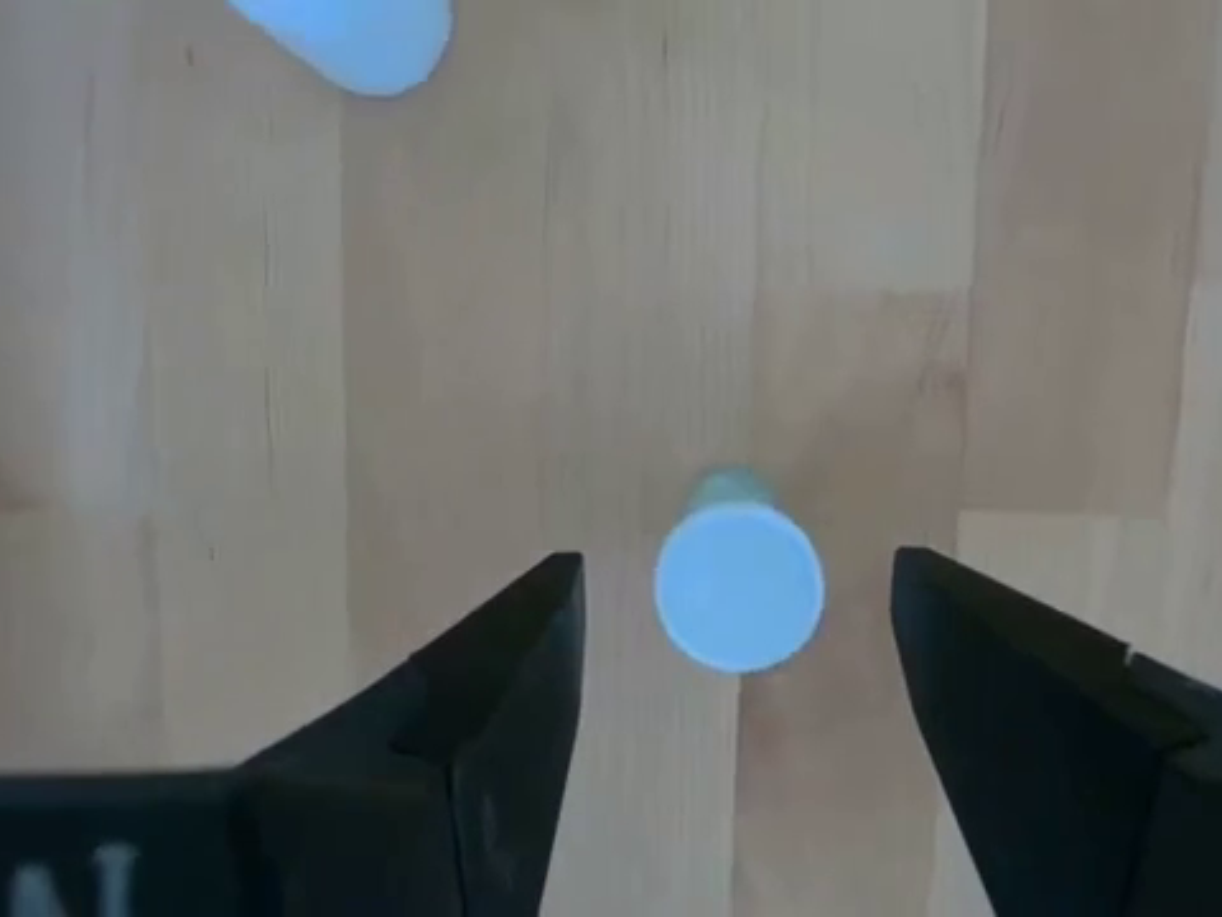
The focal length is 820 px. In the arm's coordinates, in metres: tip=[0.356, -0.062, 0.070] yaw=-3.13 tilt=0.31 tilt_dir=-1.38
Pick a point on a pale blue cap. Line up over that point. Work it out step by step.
Pale blue cap: at (737, 569)
Spot straight below the gripper: (743, 571)
Gap right in the picture ~ -0.001 m
Gap up in the picture ~ 0.000 m
Picture right, in the arm's axes = (cos(yaw), sin(yaw)) = (cos(-3.13), sin(-3.13)) = (-1.000, -0.012)
Picture up, in the arm's axes = (-sin(yaw), cos(yaw)) = (0.012, -1.000)
Move = gap right * picture right + gap up * picture up = -0.001 * (-1.000, -0.012) + 0.000 * (0.012, -1.000) = (0.001, 0.000) m
New position = tip + move = (0.356, -0.062) + (0.001, 0.000) = (0.357, -0.062) m
Length of the move = sqrt(0.001**2 + 0.000**2) = 0.001 m
Already lined up (within 0.02 m)? 0.001 < 0.02, so yes
